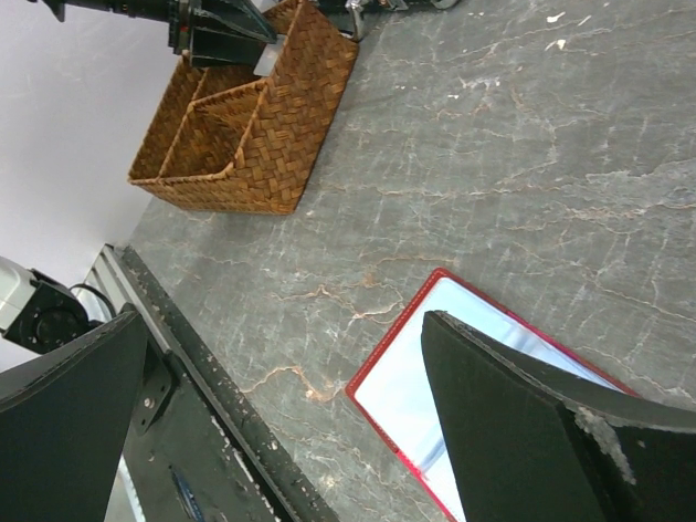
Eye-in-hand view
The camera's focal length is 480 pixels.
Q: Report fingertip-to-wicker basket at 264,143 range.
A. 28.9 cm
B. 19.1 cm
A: A
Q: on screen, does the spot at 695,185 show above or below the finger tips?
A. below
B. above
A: B
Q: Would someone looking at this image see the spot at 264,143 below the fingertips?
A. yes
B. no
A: B
